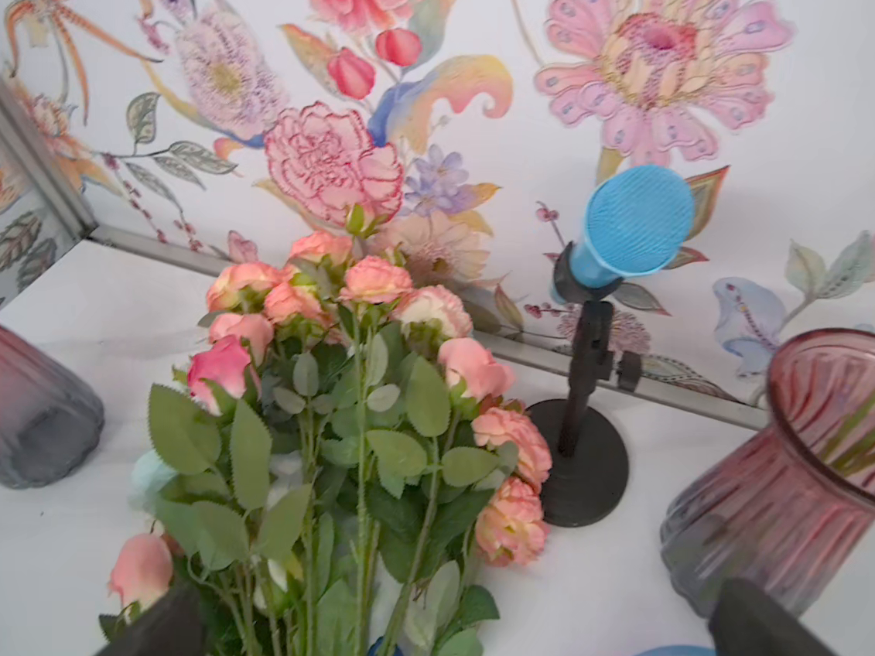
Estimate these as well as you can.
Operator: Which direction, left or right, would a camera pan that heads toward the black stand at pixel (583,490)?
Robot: right
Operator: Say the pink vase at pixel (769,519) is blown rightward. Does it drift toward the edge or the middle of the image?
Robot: the edge
